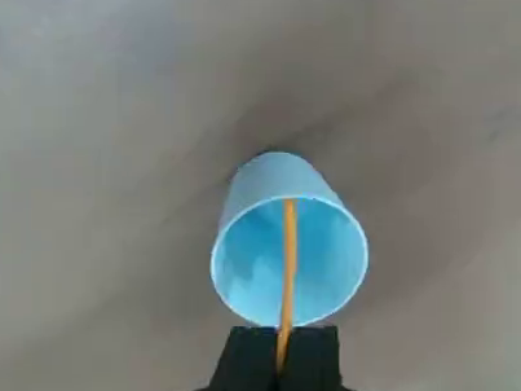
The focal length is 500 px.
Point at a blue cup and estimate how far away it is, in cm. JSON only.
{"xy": [248, 250], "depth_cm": 29.4}
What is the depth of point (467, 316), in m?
0.387
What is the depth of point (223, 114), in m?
0.286
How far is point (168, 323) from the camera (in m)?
0.343
